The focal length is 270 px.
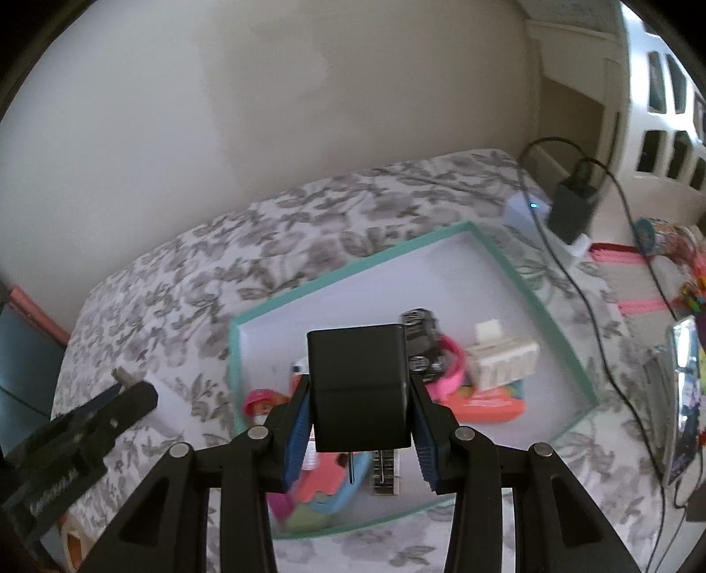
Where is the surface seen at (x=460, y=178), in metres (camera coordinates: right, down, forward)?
(0.157, -0.203, 0.359)

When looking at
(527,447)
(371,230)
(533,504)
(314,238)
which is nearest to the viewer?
(533,504)

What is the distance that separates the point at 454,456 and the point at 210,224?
0.569 meters

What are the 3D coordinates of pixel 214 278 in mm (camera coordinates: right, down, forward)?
(-220, -50, 374)

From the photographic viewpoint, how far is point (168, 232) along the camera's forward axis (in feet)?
1.717

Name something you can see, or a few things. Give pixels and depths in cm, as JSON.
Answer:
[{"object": "black charger cube", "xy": [358, 386], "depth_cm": 9.9}, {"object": "teal-rimmed white cardboard box", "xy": [569, 348], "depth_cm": 17.3}]

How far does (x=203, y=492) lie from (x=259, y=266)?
319 millimetres

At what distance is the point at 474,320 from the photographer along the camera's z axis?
238 mm

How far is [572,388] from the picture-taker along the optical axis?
17.4cm

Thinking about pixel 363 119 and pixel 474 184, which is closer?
pixel 474 184

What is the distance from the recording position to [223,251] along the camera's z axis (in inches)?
15.96

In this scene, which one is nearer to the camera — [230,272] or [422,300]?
[422,300]

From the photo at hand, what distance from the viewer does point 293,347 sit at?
0.891ft

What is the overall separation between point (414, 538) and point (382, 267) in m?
0.259

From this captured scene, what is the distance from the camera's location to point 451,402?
0.185 metres

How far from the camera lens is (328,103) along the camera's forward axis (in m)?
0.360

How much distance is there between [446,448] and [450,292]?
0.684ft

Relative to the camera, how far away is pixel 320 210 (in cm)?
38.9
